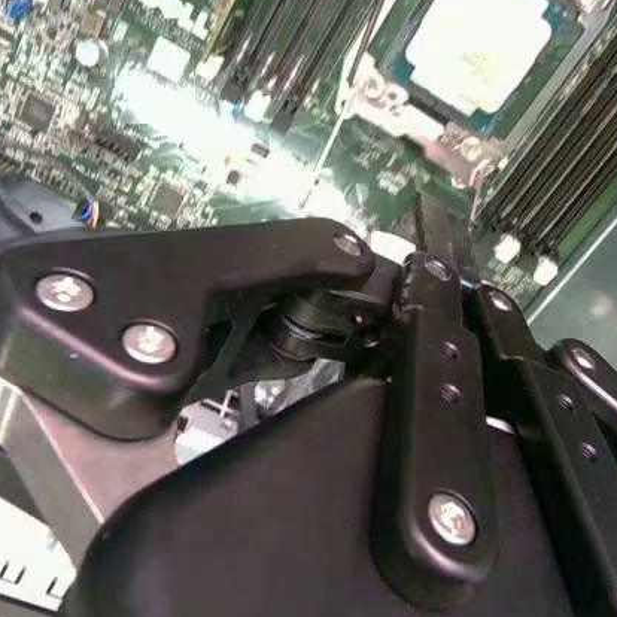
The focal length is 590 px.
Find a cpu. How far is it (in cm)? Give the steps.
Position in the image: (479, 36)
Opposite edges: (431, 5), (528, 69)
Size in pixels = sqrt((528 - 431)**2 + (69 - 5)**2) = 116 px
True size ~ 4.4 cm
Depth = focal length * true size / size in pixels = 590 * 4.4 / 116 = 22.4 cm
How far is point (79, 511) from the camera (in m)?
0.062
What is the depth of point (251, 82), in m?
0.219
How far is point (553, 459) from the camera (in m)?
0.082
